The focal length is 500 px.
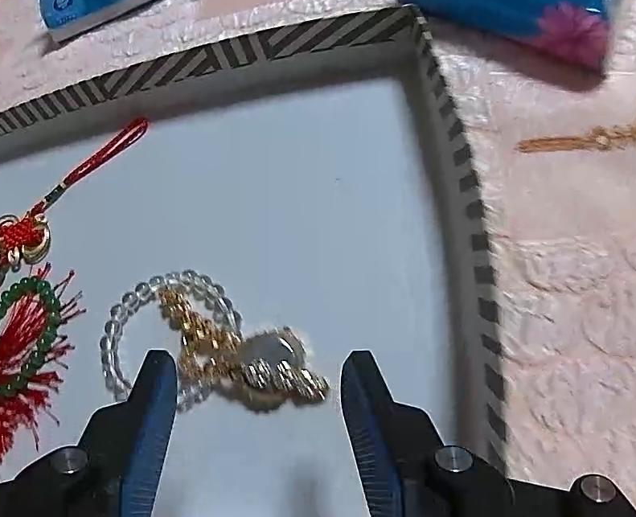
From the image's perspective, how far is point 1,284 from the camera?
241mm

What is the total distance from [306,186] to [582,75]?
160mm

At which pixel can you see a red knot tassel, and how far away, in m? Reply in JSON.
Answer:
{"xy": [17, 235], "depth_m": 0.245}

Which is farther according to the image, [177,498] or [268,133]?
[268,133]

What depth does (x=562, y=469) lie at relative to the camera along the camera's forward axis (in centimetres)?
14.7

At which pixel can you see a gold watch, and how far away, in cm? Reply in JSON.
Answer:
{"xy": [263, 359], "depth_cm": 17.8}

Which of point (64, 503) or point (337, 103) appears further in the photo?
point (337, 103)

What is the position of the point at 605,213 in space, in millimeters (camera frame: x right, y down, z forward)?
(125, -18, 187)

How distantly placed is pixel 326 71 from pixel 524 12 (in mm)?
113

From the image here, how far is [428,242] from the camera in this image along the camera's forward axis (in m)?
0.198

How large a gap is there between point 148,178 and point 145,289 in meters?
0.067

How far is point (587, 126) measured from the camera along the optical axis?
0.208 m

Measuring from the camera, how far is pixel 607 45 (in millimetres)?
201

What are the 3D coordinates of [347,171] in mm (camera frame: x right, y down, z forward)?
(14, -39, 223)

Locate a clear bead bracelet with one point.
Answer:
[145, 295]

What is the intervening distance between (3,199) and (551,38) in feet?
1.120

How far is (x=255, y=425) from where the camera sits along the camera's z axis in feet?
0.582

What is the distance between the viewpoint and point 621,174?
193 mm

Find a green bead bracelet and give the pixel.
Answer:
(22, 327)

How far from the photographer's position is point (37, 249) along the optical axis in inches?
9.44
